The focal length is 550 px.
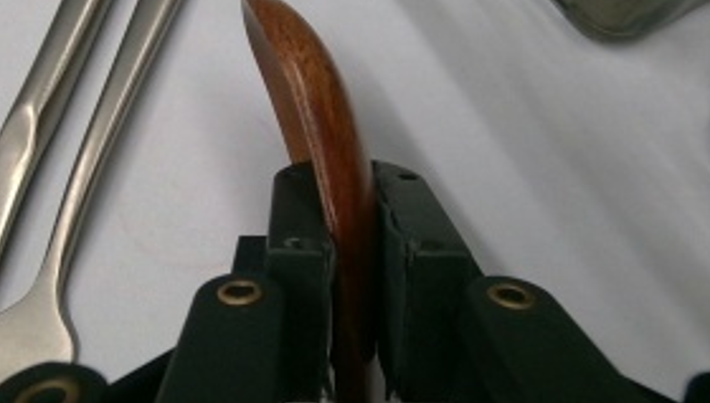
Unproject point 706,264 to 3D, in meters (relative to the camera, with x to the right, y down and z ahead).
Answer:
(0.066, 0.012, 0.114)

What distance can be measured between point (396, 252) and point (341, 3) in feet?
0.267

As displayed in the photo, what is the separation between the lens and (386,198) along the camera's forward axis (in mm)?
84

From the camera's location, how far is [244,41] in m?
0.130

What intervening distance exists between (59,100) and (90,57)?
15 millimetres

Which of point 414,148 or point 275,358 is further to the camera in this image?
point 414,148

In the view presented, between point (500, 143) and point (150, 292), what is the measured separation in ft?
0.264

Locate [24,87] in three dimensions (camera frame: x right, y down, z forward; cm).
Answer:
(-8.0, -2.8, 12.4)

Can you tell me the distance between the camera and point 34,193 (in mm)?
118

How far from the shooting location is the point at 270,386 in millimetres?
52

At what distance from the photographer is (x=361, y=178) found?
0.271 ft

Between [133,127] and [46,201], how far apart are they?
0.025m

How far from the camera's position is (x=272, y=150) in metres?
0.122

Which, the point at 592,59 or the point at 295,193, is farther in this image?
the point at 592,59

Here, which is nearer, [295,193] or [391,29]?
[295,193]

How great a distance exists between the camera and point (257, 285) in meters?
0.067

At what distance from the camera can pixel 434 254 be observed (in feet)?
0.229
